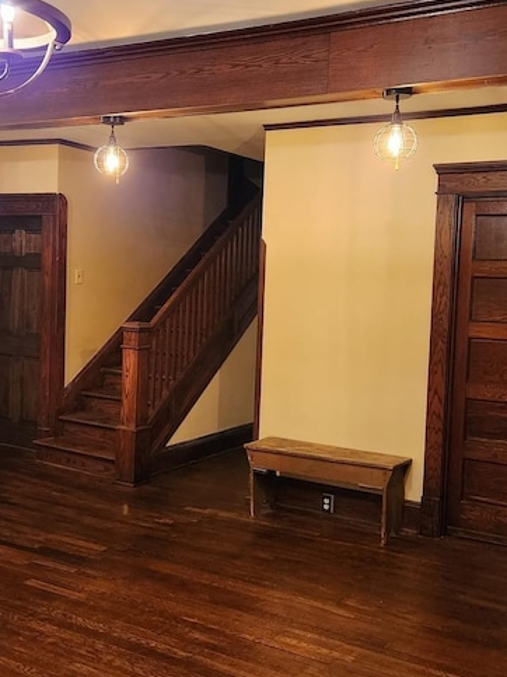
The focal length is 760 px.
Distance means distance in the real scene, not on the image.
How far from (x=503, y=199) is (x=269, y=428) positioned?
2.25m

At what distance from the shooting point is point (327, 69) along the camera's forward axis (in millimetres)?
3321

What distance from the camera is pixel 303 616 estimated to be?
3.72 meters

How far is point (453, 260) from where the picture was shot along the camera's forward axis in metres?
4.80

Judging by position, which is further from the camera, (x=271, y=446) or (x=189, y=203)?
(x=189, y=203)

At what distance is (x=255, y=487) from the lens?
207 inches

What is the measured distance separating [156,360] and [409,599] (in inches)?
114

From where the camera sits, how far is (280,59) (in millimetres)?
3426

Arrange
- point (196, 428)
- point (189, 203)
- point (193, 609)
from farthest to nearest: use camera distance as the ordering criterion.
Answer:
1. point (189, 203)
2. point (196, 428)
3. point (193, 609)

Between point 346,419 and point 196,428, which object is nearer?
point 346,419

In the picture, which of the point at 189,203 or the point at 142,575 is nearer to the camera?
the point at 142,575

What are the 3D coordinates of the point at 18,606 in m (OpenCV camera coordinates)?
(-1.13, 1.29, 3.69)

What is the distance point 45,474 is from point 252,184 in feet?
13.3

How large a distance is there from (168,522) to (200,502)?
0.49 m

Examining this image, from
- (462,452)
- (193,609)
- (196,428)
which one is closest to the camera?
(193,609)

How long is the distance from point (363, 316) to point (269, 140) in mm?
1434

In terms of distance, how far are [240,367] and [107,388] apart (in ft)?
4.08

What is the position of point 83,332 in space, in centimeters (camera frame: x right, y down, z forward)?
(-152, -5, 681)

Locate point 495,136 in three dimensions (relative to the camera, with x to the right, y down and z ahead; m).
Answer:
(1.47, -1.23, 4.63)

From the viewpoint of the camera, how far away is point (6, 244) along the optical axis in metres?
6.79

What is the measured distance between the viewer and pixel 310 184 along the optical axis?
5.30 m

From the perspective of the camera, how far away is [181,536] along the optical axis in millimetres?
4793

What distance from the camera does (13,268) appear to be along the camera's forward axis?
676 cm
